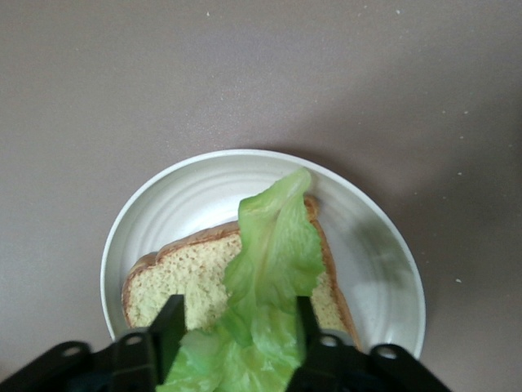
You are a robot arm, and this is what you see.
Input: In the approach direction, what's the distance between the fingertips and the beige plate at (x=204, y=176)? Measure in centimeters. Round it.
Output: 4 centimeters
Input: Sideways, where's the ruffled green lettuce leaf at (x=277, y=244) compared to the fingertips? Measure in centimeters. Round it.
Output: 2 centimeters to the right
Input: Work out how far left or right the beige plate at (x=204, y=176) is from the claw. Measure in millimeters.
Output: 24 millimeters to the left
